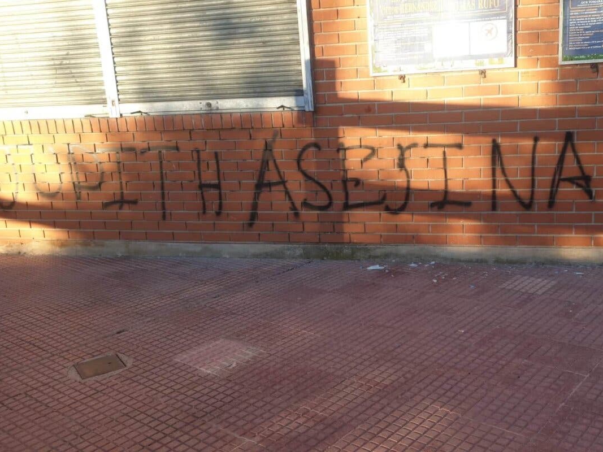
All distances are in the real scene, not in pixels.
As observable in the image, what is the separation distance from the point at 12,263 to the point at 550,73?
250 inches

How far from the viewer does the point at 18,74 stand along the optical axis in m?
7.16

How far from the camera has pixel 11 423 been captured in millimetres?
3663

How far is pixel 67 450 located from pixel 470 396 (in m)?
2.35

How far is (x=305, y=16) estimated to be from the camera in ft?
20.0

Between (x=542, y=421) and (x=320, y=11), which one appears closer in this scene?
(x=542, y=421)

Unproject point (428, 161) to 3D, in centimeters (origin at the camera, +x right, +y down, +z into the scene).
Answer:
(130, -66, 615)

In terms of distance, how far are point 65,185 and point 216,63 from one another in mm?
2436

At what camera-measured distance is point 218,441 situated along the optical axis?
3345mm

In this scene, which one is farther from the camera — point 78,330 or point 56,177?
point 56,177

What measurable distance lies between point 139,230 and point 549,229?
456 centimetres

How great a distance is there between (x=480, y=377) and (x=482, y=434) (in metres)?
0.69

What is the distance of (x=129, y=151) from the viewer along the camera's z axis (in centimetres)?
698

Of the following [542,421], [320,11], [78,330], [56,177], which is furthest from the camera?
[56,177]

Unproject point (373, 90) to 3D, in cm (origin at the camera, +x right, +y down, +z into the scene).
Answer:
(74, -138, 614)

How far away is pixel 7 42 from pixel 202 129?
259 centimetres

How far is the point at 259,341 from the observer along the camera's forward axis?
465 centimetres

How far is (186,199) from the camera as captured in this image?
22.8 feet

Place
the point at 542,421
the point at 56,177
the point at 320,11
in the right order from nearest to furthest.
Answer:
1. the point at 542,421
2. the point at 320,11
3. the point at 56,177

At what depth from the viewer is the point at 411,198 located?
6.28m

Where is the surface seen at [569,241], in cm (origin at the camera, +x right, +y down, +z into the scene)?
(265, 15, 594)

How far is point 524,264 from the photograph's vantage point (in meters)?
6.12

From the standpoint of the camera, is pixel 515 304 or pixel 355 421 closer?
pixel 355 421
